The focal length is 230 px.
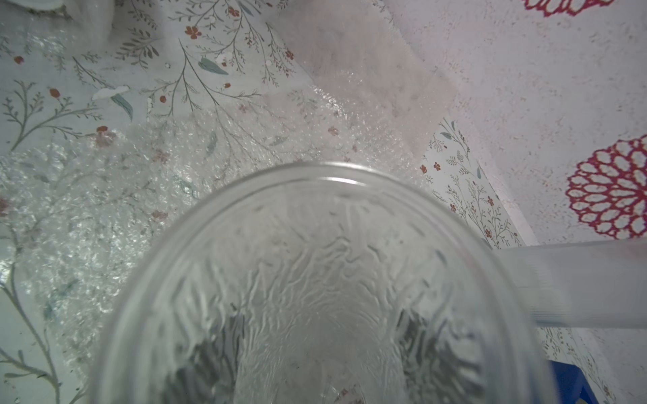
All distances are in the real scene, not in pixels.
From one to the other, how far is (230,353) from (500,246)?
0.481 metres

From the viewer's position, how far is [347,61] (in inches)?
15.76

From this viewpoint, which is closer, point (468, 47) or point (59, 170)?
point (59, 170)

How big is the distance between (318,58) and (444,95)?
301mm

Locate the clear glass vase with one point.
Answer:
[314,238]

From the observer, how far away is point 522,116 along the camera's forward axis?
0.435m

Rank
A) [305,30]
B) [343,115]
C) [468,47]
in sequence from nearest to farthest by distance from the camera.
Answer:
[343,115] → [305,30] → [468,47]

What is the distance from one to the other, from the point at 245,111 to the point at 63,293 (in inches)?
8.65

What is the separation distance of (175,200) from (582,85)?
610 mm

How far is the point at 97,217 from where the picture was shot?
0.183m

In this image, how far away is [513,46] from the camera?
1.363 ft

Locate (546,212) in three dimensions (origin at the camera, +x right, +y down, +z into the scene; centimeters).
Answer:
(45.3, 2.7, 45.2)

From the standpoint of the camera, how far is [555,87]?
0.390 metres

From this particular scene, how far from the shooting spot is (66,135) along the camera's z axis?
0.629 feet

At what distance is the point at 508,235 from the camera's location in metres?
0.441

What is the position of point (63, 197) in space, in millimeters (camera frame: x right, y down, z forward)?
(-203, 0, 177)

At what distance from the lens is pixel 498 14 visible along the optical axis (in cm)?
41.7
